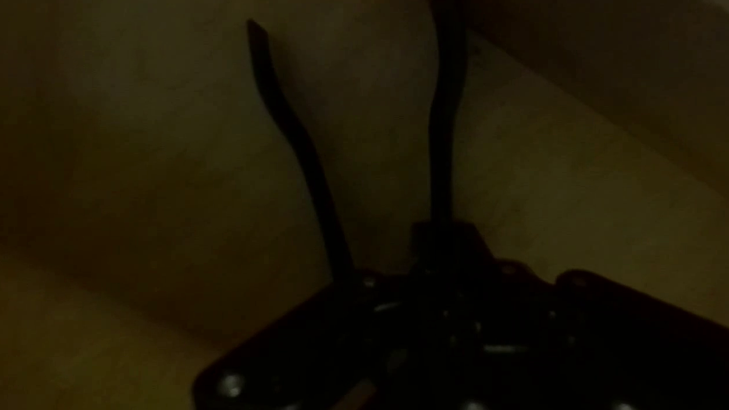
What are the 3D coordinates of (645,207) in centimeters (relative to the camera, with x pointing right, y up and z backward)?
(11.3, -0.1, -17.2)

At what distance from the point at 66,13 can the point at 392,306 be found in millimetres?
149

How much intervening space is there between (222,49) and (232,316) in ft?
0.344

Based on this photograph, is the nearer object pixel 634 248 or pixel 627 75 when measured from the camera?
pixel 627 75

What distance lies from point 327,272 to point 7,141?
5.04 inches

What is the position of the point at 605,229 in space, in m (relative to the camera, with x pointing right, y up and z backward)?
(0.098, -0.010, -0.174)

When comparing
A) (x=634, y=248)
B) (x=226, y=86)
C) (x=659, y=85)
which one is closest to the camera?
(x=659, y=85)

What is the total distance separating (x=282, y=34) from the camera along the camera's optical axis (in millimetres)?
151

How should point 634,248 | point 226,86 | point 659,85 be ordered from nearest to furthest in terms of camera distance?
point 659,85
point 226,86
point 634,248

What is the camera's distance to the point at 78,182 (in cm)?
16.2

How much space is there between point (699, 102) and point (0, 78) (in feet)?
0.720

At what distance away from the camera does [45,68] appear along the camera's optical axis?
0.152 meters

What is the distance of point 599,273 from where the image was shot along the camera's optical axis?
0.178 metres

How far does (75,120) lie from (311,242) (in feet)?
0.319

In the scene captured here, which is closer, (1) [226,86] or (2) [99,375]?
(1) [226,86]

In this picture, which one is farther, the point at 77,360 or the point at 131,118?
the point at 77,360

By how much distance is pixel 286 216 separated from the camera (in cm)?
16.7

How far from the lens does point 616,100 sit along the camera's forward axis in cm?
13.9

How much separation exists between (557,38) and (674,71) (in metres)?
0.031

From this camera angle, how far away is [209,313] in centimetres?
17.6

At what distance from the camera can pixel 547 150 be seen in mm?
165

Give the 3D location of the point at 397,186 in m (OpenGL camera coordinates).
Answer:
(0.013, 0.007, -0.166)

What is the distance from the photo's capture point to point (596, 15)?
3.70 inches
